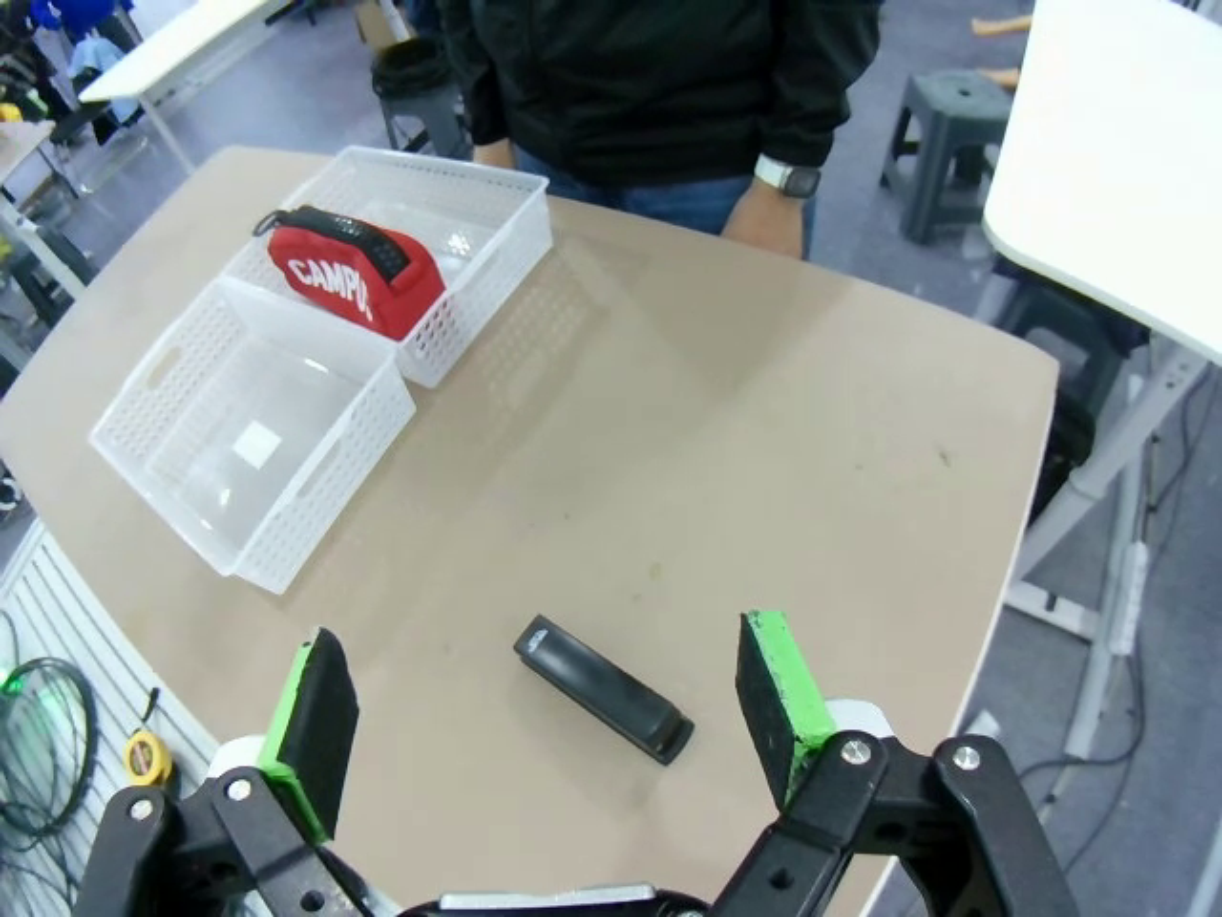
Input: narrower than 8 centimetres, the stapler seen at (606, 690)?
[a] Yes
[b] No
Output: [a]
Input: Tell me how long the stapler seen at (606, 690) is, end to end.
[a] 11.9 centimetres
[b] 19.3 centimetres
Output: [a]
